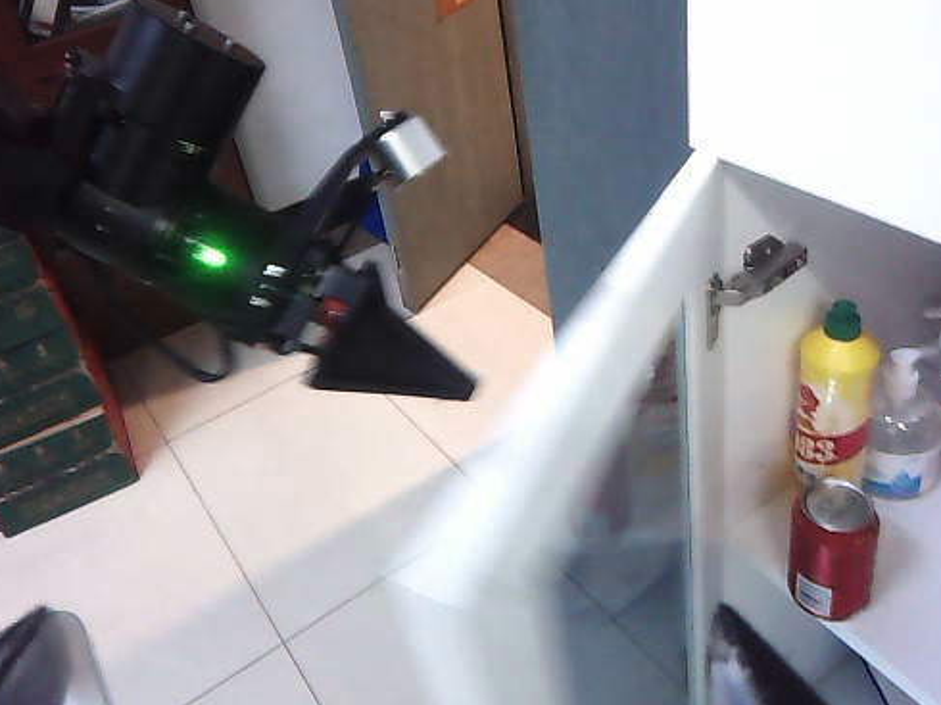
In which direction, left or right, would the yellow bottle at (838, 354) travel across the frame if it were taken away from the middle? Right
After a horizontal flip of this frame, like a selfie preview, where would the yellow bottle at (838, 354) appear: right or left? Left
